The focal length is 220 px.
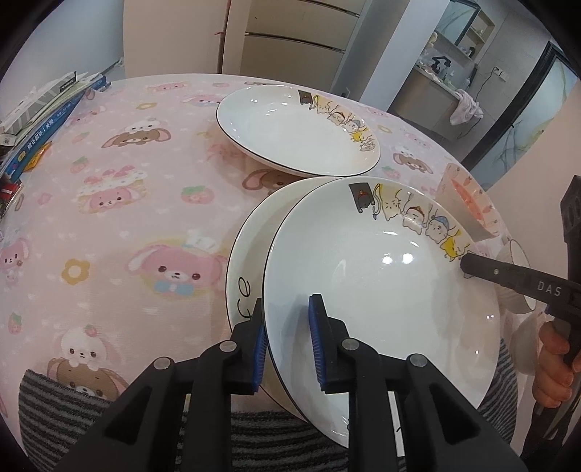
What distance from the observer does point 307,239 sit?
5.83 inches

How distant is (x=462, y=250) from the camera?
0.548 ft

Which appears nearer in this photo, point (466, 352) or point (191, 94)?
point (466, 352)

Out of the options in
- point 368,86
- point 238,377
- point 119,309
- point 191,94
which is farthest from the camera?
point 368,86

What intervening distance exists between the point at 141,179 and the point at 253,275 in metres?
0.16

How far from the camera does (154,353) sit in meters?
0.12

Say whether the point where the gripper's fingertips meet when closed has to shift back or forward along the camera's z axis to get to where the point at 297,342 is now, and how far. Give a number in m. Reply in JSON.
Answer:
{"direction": "back", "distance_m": 0.019}

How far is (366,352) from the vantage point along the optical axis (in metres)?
0.07

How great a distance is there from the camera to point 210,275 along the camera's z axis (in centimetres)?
15.7

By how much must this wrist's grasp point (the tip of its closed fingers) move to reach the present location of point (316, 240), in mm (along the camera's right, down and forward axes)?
(18, -38, 23)

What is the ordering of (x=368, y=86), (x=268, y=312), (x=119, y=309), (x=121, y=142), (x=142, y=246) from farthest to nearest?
(x=368, y=86) → (x=121, y=142) → (x=142, y=246) → (x=119, y=309) → (x=268, y=312)

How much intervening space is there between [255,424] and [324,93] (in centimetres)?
50.6

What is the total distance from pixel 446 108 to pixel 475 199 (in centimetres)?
158.7

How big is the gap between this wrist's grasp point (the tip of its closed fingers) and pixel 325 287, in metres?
0.03

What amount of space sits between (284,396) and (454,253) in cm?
19.1

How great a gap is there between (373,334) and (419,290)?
0.203 ft

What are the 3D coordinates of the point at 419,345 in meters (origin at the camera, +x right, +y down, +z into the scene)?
(0.105, 0.082, 0.146)

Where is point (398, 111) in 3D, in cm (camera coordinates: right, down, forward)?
(80.4, -98.6, 129.4)

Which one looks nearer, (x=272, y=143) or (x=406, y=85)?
(x=272, y=143)

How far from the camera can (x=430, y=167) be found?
13.33 inches

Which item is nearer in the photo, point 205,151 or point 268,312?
point 268,312

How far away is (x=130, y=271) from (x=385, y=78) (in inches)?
61.56

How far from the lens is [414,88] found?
1075mm

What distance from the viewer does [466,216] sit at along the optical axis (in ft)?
0.67

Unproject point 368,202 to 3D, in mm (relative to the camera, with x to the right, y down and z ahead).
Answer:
(66, -36, 177)

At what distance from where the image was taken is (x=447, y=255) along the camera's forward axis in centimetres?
17.5

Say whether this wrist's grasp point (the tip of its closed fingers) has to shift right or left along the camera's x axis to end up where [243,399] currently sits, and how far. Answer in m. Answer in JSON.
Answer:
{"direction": "left", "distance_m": 0.031}
